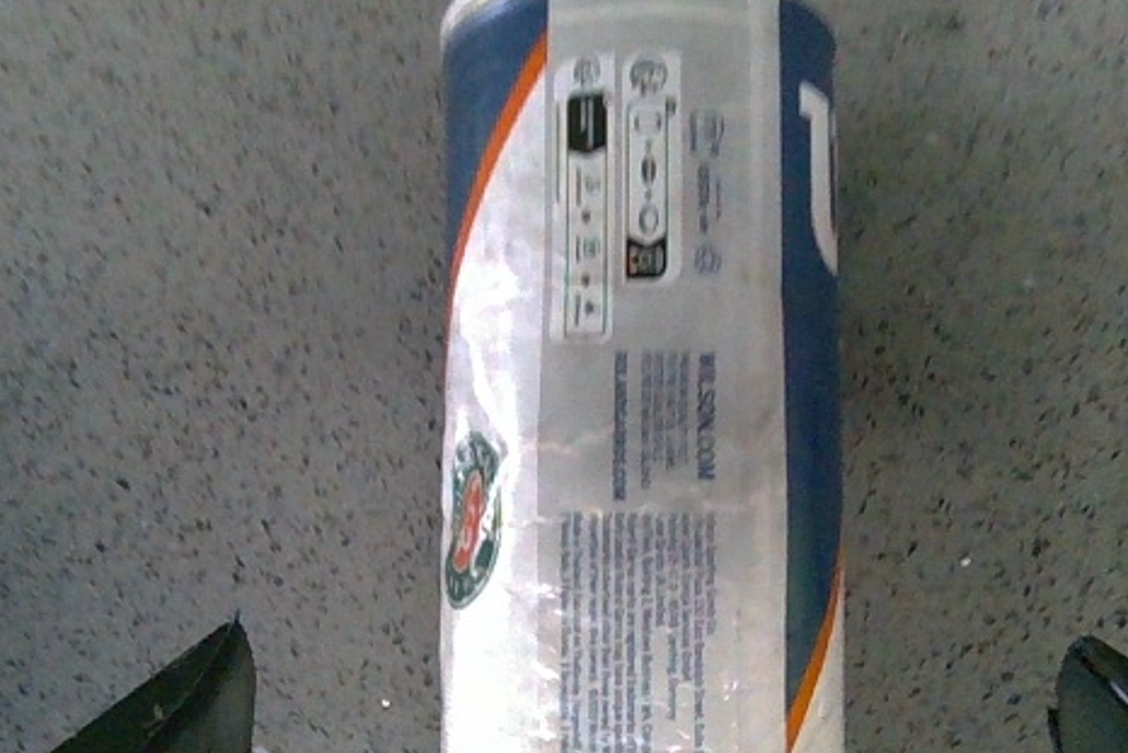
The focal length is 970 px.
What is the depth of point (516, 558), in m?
0.156
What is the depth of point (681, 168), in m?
0.153
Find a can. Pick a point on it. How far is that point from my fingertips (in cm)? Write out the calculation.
Where the fingertips would meet: pixel (633, 659), depth ≈ 10.0 cm
Can: pixel (630, 507), depth ≈ 15.0 cm
Ahead = object depth - fingertip depth = 15.0 - 10.0 = 5.0 cm
Right of the fingertips ≈ 0.3 cm
Down from the fingertips ≈ -1.2 cm
Total distance = √(ahead² + right² + down²) = √(5.0² + 0.3² + (-1.2)²) = 5.2 cm
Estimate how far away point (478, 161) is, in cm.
16.5
